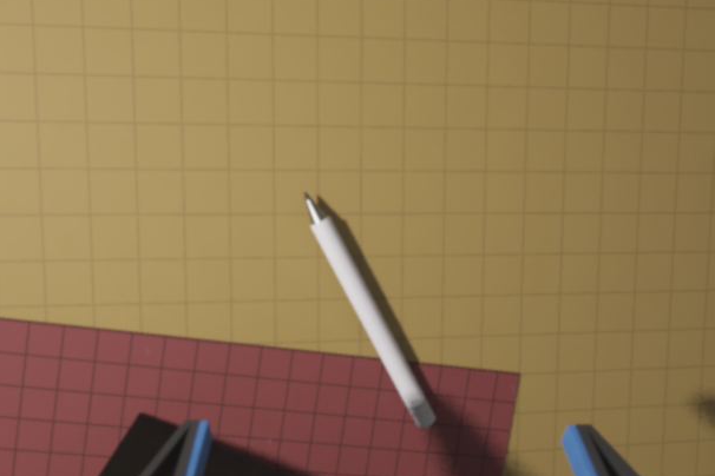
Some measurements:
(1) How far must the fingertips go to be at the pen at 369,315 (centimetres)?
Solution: 7.6 cm.
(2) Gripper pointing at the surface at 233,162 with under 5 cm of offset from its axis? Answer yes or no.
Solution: No.
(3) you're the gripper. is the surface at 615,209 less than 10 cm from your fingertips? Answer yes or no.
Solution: No.
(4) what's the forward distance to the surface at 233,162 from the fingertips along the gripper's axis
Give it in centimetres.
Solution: 10.3 cm.
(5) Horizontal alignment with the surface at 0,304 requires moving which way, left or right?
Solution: Left.
